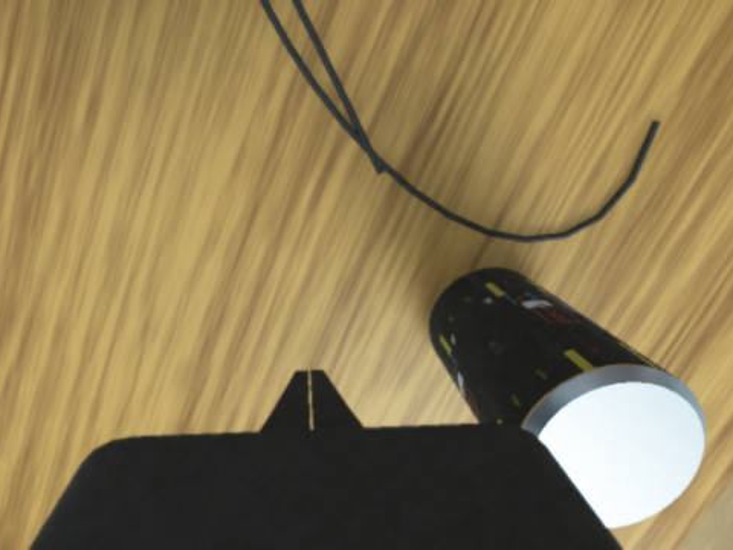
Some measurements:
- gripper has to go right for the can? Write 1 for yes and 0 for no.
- 1
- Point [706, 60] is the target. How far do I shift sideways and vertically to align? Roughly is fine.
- right by 20cm / up by 12cm
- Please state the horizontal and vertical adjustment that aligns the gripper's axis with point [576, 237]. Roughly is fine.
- right by 15cm / up by 3cm
